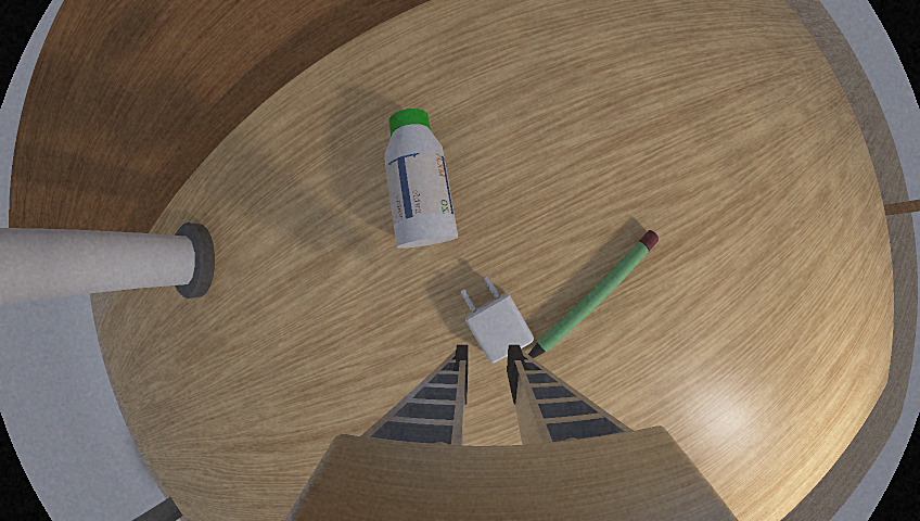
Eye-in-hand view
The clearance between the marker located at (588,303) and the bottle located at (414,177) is 94 millimetres.
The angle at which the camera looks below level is 82 degrees.
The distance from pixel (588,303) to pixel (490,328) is 72 millimetres.
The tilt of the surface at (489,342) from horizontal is 1 degree.
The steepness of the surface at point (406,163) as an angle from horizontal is 2 degrees.
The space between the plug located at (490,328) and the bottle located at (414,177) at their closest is 33 millimetres.
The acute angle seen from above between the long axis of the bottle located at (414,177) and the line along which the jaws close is 79 degrees.
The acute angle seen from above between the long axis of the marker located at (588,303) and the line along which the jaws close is 43 degrees.
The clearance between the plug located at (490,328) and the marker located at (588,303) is 5 millimetres.
